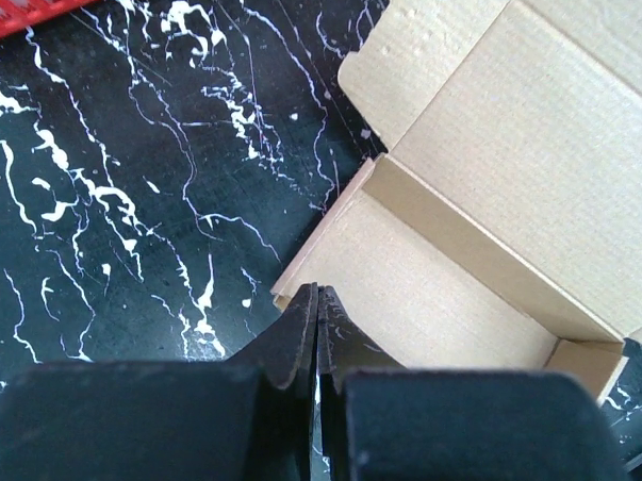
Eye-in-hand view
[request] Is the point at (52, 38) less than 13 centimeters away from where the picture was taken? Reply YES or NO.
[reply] NO
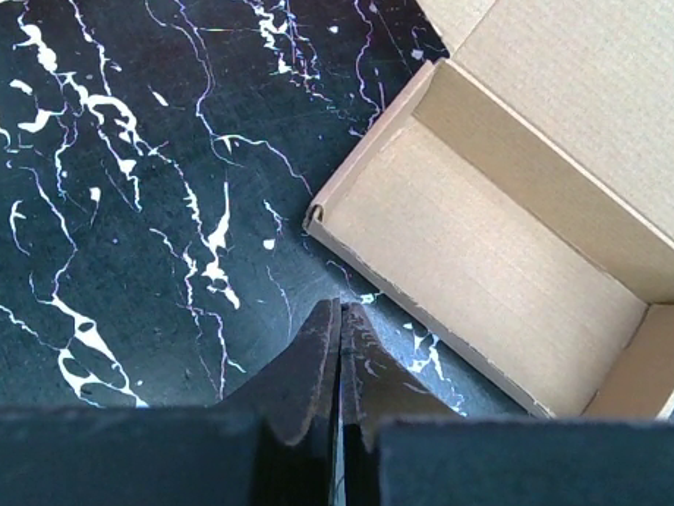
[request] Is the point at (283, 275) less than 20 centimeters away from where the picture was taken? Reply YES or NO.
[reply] NO
